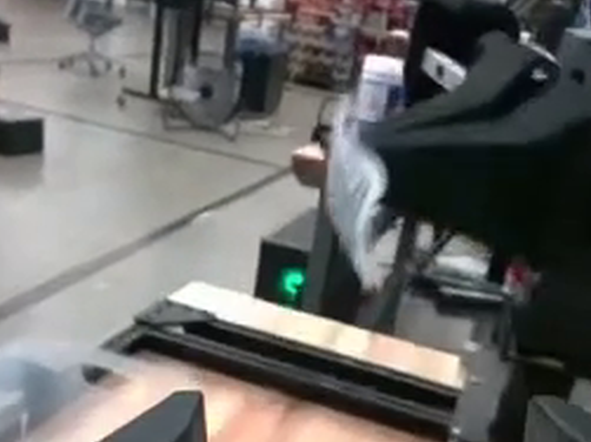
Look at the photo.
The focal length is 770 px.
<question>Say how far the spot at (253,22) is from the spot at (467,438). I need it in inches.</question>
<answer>201.3 inches or so.</answer>
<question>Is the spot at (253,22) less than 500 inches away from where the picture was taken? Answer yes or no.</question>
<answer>yes</answer>
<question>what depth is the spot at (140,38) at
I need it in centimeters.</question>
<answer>Around 565.8 centimeters.</answer>
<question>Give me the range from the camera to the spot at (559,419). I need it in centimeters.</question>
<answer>The spot at (559,419) sits about 9.3 centimeters away.</answer>
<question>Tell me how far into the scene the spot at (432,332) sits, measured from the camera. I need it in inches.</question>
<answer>The spot at (432,332) sits about 105.6 inches away.</answer>
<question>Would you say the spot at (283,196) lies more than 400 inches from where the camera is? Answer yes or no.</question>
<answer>no</answer>
